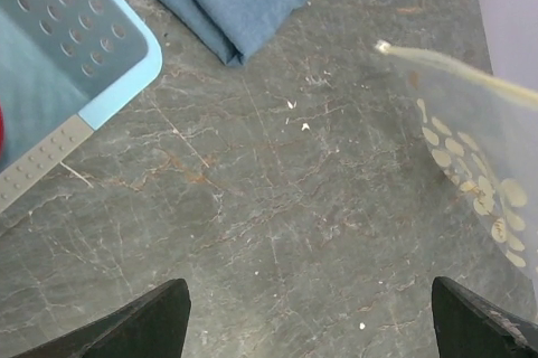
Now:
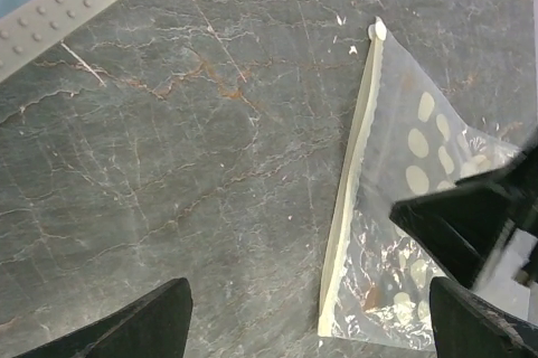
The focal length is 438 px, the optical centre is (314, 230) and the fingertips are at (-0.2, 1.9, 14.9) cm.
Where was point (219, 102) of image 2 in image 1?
[186, 186]
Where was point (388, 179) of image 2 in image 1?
[350, 230]
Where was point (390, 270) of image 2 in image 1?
[360, 310]
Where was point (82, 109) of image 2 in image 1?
[75, 206]
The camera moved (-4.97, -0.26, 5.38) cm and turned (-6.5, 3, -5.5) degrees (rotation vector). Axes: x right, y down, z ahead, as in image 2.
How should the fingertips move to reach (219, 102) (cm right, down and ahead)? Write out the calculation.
In image 1: (186, 186)
Lens distortion: small
With the camera's turn undone = (186, 186) rotated by (6.5, -3, 5.5) degrees = (165, 120)
Shift in x = 165 − 219 = -54 px
Pixels from centre = 165 − 314 = -149 px
Depth = (focal length × move right − pixels from centre × move ahead) ÷ shift = (438 × (-4.97) − (-149) × 5.38) ÷ (-54) = (-2176.86 − (-801.62)) ÷ (-54) = -1375.24 ÷ (-54) = 25.5 cm
Right of the camera = (x − centre x) × depth ÷ focal length = (219 − 314) × 25.5 ÷ 438 = -5.5 cm
Down from the camera = (y − centre y) × depth ÷ focal length = (102 − 230) × 25.5 ÷ 438 = -7.5 cm
Offset = (right, down, depth) − fingertips = (-5.5, -7.5, 25.5) − (-0.2, 1.9, 14.9) = (-5.3, -9.4, 10.6) cm
Between the fingers? no
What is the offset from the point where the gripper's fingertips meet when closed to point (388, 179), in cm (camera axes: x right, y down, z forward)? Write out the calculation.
In image 1: (350, 230)
Lens distortion: small
With the camera's turn undone = (350, 230) rotated by (6.5, -3, 5.5) degrees = (329, 183)
Shift in x = 329 − 388 = -59 px
Pixels from centre = 329 − 314 = 15 px
Depth = (focal length × move right − pixels from centre × move ahead) ÷ shift = (438 × (-4.97) − 15 × 5.38) ÷ (-59) = (-2176.86 − 80.7) ÷ (-59) = -2257.56 ÷ (-59) = 38.3 cm
Right of the camera = (x − centre x) × depth ÷ focal length = (388 − 314) × 38.3 ÷ 438 = 6.5 cm
Down from the camera = (y − centre y) × depth ÷ focal length = (179 − 230) × 38.3 ÷ 438 = -4.5 cm
Offset = (right, down, depth) − fingertips = (6.5, -4.5, 38.3) − (-0.2, 1.9, 14.9) = (6.7, -6.4, 23.4) cm
Between the fingers? no
